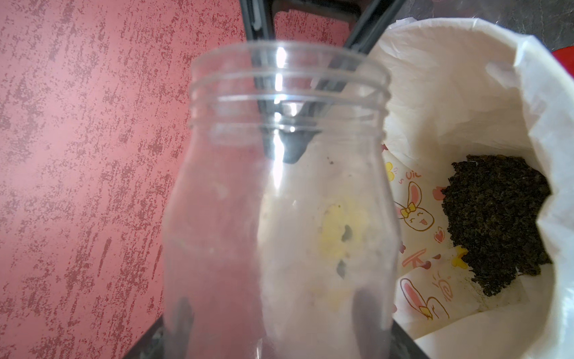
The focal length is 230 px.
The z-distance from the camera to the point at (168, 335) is 6.2 cm.
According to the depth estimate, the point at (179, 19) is 42.7 cm from the camera.
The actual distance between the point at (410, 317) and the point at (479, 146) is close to 21.9 cm.
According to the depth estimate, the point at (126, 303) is 39.7 cm from the camera.
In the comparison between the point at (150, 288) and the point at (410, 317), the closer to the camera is the point at (410, 317).
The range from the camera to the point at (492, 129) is 23.9 cm.
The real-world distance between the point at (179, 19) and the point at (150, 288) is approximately 49.2 cm.
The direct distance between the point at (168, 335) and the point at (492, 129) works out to 30.9 cm.
